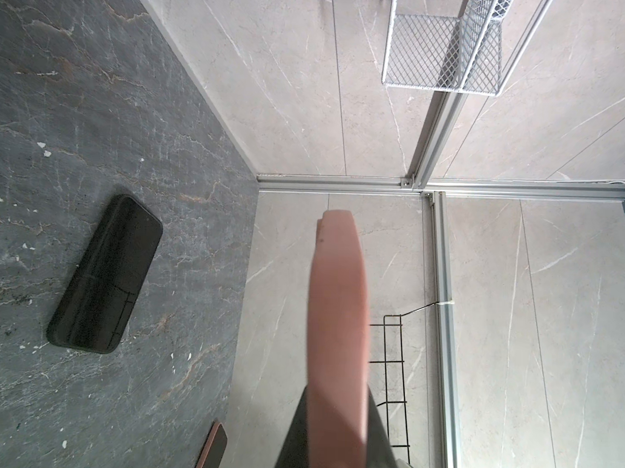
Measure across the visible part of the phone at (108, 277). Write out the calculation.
True size ≈ 6.8 cm
Opposite edges: (79, 263), (138, 293)
Apparent size = √((138 - 79)² + (293 - 263)²) = 66 px
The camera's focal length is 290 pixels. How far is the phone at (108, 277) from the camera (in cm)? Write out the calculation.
Depth = focal length × true size / apparent size = 290 × 6.8 / 66 = 29.9 cm
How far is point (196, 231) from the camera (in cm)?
46.8
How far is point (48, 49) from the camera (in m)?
0.239
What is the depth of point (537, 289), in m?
0.683
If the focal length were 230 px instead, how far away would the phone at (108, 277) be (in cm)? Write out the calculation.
Depth = focal length × true size / apparent size = 230 × 6.8 / 66 = 23.7 cm
